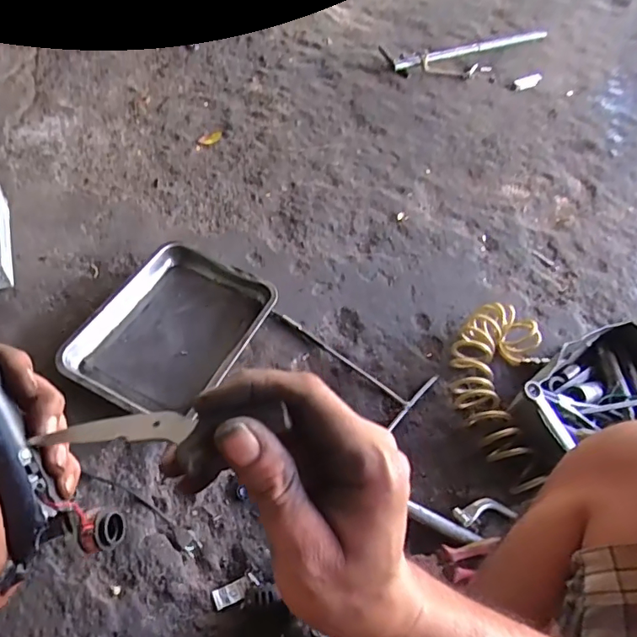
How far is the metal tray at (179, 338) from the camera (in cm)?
91.5
